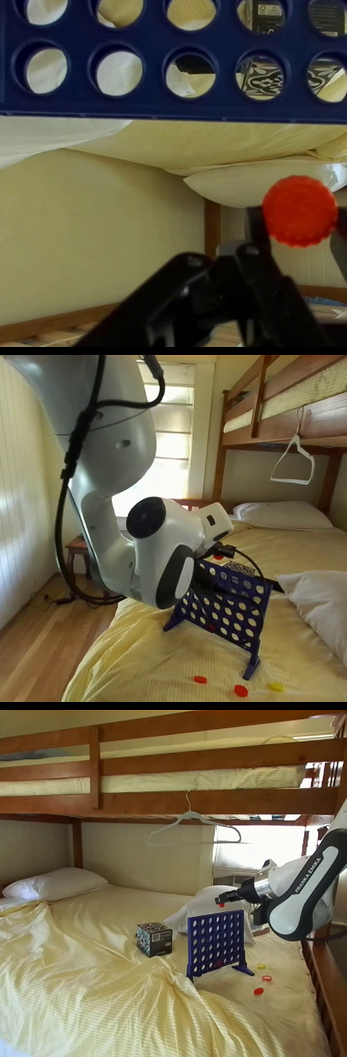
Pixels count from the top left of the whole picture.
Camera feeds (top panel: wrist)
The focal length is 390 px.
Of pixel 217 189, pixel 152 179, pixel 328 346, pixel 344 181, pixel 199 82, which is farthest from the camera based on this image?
pixel 152 179

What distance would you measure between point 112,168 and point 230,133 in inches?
31.26

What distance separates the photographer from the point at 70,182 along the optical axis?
166.1 cm

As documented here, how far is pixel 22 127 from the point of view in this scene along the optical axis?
57.5 cm

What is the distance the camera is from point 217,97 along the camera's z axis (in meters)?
0.201

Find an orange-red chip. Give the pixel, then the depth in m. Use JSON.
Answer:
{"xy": [299, 211], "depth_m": 0.153}

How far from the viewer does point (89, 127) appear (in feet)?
1.918

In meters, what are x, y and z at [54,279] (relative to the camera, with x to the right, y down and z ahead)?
(-0.439, 0.400, 1.542)

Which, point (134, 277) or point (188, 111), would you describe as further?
point (134, 277)

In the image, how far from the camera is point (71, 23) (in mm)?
203

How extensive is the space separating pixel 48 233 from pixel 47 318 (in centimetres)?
30.6

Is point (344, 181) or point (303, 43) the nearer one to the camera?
point (303, 43)

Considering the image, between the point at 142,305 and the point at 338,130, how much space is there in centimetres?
110.7

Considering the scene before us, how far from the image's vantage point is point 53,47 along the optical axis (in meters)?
0.211

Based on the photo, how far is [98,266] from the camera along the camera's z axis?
5.565 ft

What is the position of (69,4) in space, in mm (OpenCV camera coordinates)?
(-50, -83, 203)

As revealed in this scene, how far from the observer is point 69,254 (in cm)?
161.0

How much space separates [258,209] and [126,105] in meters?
0.089
